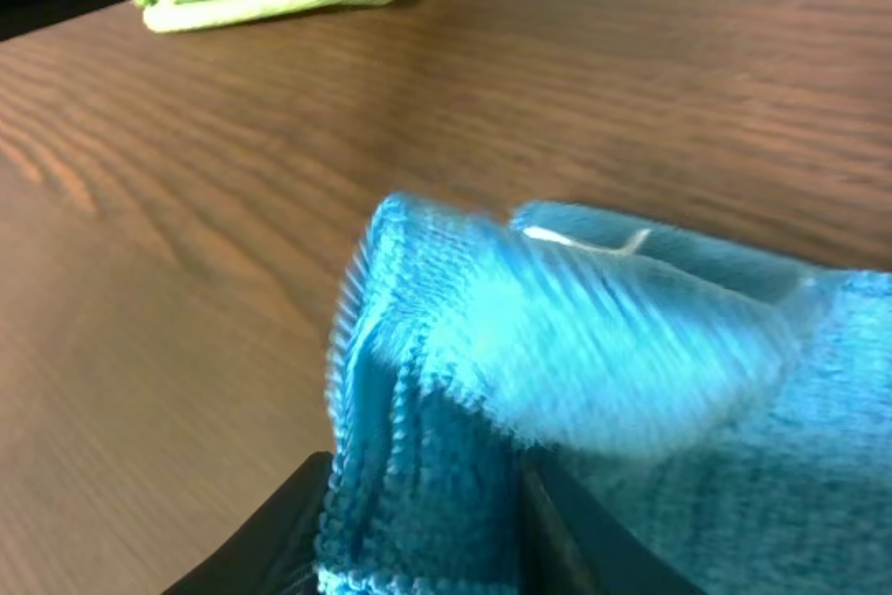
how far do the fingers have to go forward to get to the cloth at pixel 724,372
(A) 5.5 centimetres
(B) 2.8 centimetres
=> (B)
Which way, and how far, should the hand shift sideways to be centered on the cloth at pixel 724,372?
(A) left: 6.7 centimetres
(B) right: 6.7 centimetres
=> (B)
